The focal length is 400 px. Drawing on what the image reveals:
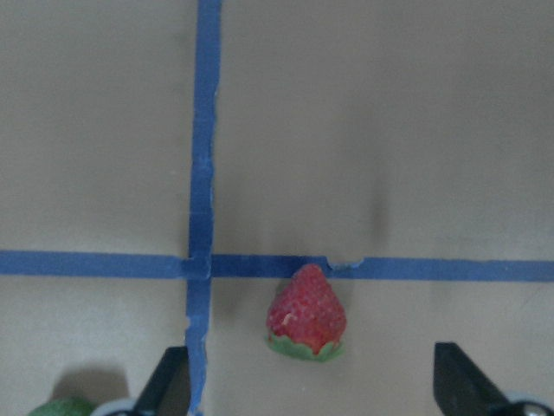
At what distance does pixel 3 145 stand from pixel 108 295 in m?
0.071

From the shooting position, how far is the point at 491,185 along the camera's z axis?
179 mm

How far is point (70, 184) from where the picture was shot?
159 millimetres

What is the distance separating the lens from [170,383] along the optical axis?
122 millimetres

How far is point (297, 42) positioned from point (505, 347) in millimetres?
167

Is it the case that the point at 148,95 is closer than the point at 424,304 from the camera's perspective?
Yes

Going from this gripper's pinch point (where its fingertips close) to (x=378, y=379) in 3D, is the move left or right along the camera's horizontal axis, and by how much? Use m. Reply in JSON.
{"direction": "right", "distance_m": 0.033}

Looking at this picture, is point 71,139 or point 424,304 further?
point 424,304

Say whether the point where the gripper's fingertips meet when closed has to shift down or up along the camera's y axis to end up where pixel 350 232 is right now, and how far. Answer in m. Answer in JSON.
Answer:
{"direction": "up", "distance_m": 0.048}

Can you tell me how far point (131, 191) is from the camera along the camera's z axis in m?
0.162

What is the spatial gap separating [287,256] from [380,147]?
0.061 meters

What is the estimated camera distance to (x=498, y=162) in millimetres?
178

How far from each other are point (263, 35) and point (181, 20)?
33 millimetres

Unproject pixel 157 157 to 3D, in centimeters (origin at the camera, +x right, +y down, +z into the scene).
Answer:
(-4.8, -2.1, 16.2)

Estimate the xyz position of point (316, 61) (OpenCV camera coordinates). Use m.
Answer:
(0.016, -0.061, 0.165)

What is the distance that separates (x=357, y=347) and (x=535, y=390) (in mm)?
91

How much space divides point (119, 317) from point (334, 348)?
0.289 ft

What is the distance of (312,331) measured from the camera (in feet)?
0.478

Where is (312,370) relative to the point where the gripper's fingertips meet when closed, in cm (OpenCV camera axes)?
(0.3, 1.3, 1.7)

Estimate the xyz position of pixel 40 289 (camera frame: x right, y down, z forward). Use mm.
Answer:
(-96, 32, 161)

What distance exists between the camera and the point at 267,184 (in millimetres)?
168

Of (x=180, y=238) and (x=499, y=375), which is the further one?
(x=499, y=375)

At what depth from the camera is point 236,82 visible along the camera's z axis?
0.533ft

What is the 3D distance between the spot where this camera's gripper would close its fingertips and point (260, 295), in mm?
31

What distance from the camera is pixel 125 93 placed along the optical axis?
0.520 feet
